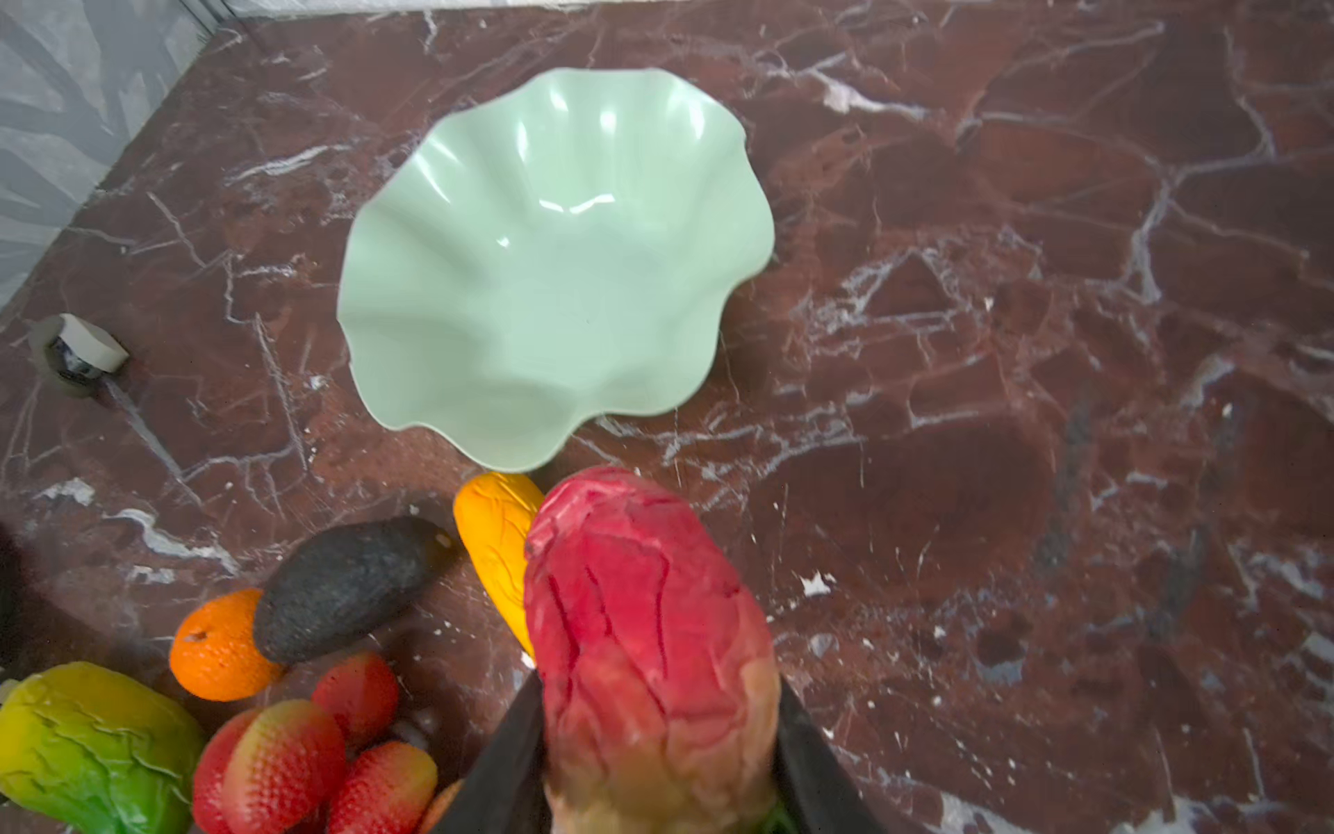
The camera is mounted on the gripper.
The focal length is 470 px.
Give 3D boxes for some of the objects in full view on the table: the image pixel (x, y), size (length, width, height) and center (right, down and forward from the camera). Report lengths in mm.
- dark green avocado: [341, 584]; [86, 45, 49]; [-147, 78, 228] mm
- light green bowl: [559, 251]; [218, 216, 62]; [-61, -77, 267] mm

